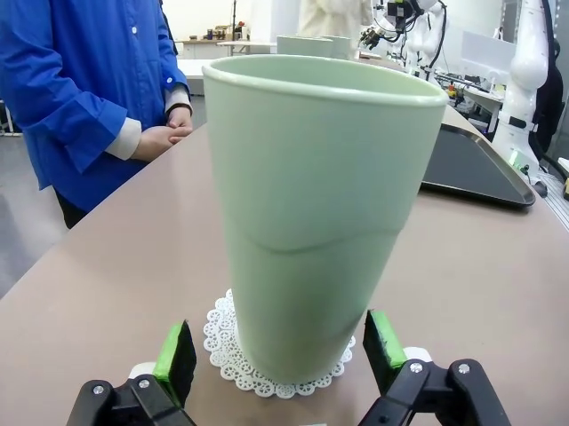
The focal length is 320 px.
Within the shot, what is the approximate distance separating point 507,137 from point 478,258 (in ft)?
2.428

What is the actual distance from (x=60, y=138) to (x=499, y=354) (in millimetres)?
612

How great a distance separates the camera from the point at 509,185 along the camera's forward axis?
1.401 ft

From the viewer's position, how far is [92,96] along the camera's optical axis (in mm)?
442

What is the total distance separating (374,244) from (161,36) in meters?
0.773

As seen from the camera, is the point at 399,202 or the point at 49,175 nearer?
the point at 399,202

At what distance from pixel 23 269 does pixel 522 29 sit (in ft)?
7.529

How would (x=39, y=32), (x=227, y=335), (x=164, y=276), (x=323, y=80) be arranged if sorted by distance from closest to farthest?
(x=323, y=80), (x=227, y=335), (x=164, y=276), (x=39, y=32)

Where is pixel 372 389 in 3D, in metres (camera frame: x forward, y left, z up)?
(0.163, -0.053, -0.097)

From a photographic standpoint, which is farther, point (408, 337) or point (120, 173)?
point (120, 173)

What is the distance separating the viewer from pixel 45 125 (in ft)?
1.290

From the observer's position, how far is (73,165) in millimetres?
488

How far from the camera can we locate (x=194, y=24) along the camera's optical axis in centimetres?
384.9

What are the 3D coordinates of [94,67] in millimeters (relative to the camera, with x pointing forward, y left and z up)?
(448, 317, 262)

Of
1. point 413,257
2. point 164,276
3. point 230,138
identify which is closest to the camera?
point 230,138

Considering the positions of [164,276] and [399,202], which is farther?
[164,276]

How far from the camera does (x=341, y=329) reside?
0.136 m

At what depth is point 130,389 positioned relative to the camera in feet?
0.289

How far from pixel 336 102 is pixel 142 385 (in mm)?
101

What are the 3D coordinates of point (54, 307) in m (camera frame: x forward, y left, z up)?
(0.187, 0.162, -0.063)

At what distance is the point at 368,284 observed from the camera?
0.122m

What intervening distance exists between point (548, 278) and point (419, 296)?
17.3 cm

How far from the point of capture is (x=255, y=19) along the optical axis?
3.648 m
